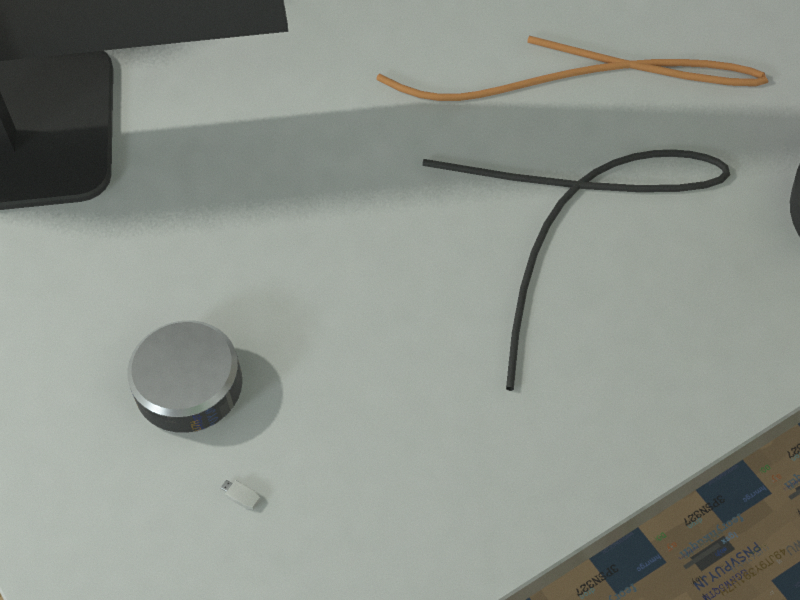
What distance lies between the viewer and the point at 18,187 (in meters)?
1.325

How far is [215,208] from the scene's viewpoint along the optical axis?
1.314 metres

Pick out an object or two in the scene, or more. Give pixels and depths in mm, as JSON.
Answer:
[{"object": "plug", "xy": [241, 494], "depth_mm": 1163}]

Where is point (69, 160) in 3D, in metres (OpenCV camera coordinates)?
(-0.283, -0.119, 1.338)

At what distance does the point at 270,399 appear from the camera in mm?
1213

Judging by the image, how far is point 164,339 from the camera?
3.958 ft

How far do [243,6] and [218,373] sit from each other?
0.301 meters

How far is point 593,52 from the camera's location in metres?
1.374

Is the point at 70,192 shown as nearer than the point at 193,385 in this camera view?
No

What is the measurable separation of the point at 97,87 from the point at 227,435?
36.9 cm

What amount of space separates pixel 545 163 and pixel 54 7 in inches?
16.60

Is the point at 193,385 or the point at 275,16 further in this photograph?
the point at 275,16

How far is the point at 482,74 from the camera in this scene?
1.376 metres

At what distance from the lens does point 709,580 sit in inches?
74.73

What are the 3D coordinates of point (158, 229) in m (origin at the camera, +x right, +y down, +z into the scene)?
(-0.202, -0.059, 1.306)

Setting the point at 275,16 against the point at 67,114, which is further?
the point at 67,114

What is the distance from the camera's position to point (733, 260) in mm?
1258

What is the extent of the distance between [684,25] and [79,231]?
1.842 ft
